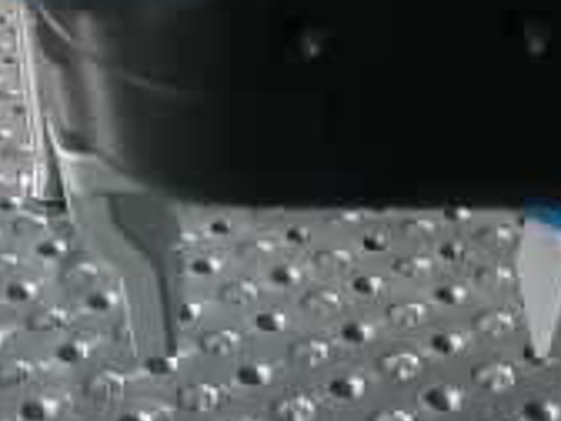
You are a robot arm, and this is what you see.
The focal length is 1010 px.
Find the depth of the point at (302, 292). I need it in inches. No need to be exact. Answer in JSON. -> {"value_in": 9}
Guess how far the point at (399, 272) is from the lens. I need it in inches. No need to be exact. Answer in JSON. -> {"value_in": 10}
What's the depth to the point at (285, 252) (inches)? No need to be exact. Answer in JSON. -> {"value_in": 10}
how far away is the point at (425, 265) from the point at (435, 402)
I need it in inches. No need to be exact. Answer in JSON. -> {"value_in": 2}
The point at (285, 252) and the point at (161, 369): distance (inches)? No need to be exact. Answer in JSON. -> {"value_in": 2}
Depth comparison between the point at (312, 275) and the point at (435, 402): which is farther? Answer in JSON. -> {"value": "point at (312, 275)"}
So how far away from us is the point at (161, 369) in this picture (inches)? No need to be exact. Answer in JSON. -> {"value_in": 9}
